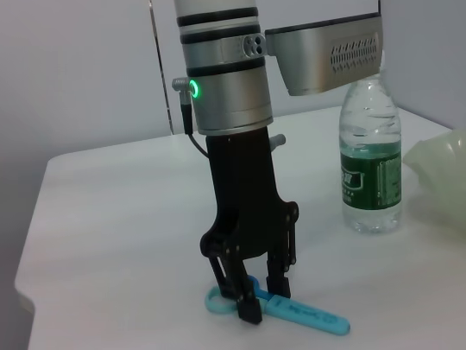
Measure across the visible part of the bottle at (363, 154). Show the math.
Actual size ≈ 5.8 cm
Opposite edges: (340, 154), (400, 154)
Apparent size = 400 - 340 = 60 px
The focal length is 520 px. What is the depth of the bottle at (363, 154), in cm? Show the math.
Distance = focal length · actual size / apparent size = 520 · 5.8 / 60 = 50.3 cm
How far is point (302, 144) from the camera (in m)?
0.799
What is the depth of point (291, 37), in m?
0.347
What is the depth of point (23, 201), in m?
0.890
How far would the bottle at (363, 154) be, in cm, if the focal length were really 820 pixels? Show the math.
Distance = focal length · actual size / apparent size = 820 · 5.8 / 60 = 79.3 cm
